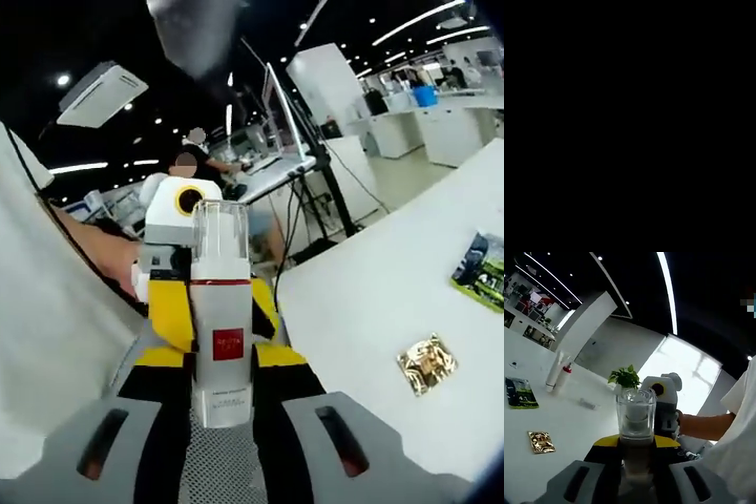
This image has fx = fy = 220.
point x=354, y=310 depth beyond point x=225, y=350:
8.5 inches
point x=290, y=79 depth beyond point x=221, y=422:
152.6 inches
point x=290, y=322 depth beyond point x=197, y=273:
10.2 inches
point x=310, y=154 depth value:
23.1 inches
